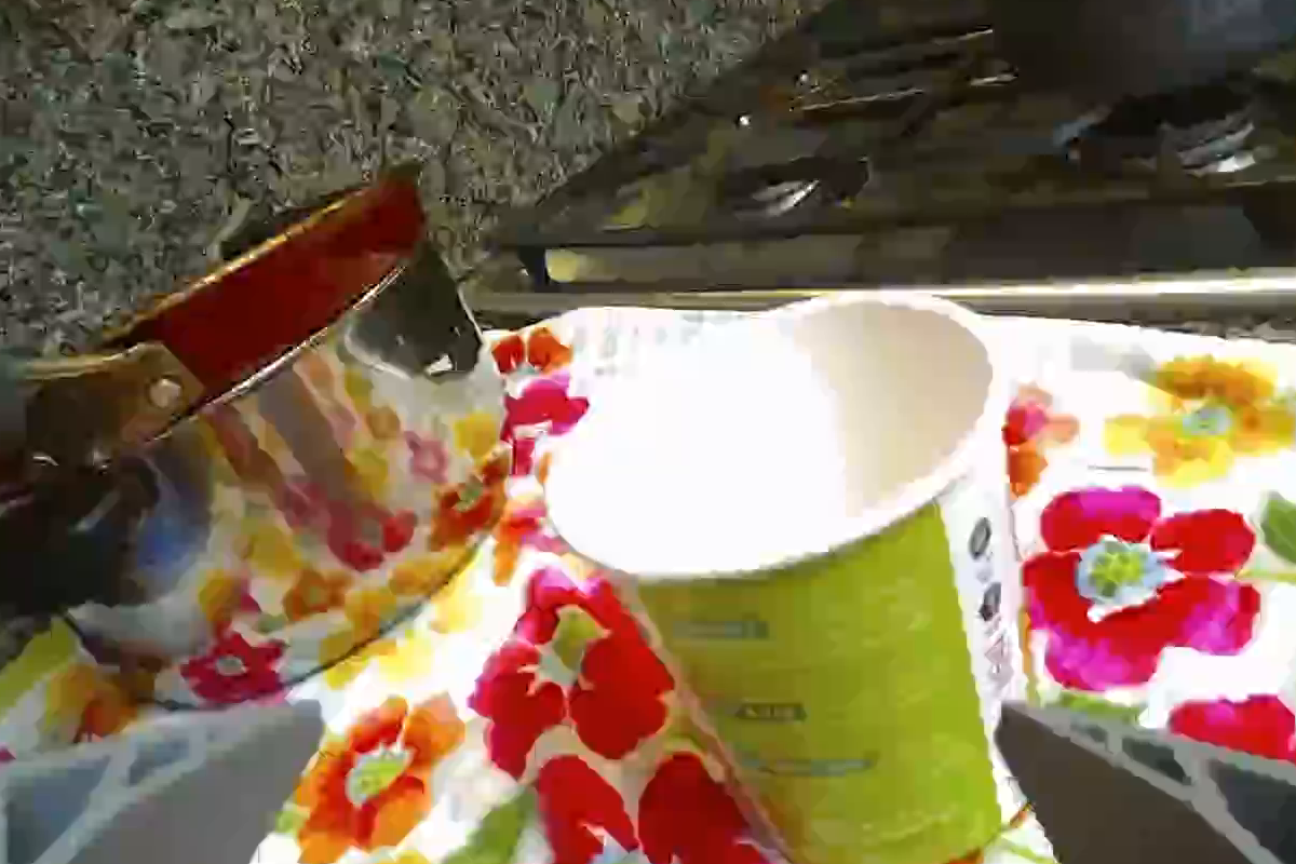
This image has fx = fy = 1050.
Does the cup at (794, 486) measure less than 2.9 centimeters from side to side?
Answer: no
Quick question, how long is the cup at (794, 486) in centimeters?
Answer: 11.3 centimeters
